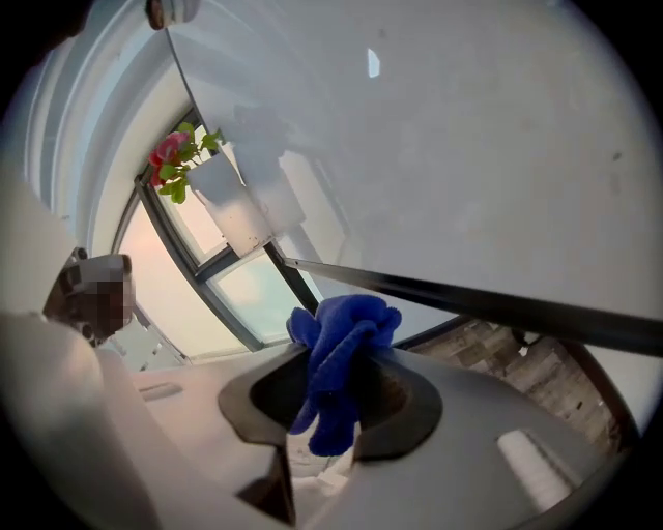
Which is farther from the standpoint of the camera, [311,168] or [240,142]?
[240,142]

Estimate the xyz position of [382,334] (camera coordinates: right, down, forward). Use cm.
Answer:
(2.9, 4.3, 8.7)

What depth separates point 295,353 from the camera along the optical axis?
3.26 inches

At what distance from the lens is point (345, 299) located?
94 millimetres

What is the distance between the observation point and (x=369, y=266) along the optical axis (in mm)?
109

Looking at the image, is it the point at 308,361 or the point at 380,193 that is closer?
the point at 380,193

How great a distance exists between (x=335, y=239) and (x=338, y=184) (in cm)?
4.6

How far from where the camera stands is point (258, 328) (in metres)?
1.064

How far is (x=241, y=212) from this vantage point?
0.209 metres

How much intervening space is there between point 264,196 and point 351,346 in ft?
0.613

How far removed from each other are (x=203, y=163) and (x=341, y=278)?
0.822 feet

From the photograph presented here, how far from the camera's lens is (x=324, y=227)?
120mm

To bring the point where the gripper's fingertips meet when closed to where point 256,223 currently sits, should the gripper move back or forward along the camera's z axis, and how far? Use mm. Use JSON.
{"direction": "forward", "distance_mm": 117}

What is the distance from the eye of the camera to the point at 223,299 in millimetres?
954

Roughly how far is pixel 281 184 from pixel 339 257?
0.275 ft

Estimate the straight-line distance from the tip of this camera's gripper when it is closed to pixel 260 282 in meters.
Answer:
0.874

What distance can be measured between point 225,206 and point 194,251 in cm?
102.9

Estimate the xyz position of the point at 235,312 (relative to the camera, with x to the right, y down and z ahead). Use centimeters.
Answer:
(-70.8, 35.0, 100.1)

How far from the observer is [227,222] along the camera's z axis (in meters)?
0.196

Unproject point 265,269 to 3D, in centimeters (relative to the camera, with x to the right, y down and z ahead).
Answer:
(-37.8, 3.3, 83.1)

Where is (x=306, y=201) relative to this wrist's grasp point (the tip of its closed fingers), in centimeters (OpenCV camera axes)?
(-1.4, -10.2, 1.0)

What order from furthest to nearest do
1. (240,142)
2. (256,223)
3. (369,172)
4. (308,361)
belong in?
1. (256,223)
2. (240,142)
3. (308,361)
4. (369,172)

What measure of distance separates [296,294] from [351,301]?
313 mm

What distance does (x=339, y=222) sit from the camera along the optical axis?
0.336ft

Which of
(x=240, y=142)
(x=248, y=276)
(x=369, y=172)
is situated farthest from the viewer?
(x=248, y=276)

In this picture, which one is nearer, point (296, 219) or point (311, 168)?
point (311, 168)

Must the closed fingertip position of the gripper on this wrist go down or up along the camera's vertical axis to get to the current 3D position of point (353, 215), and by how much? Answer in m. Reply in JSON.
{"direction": "up", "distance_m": 0.081}
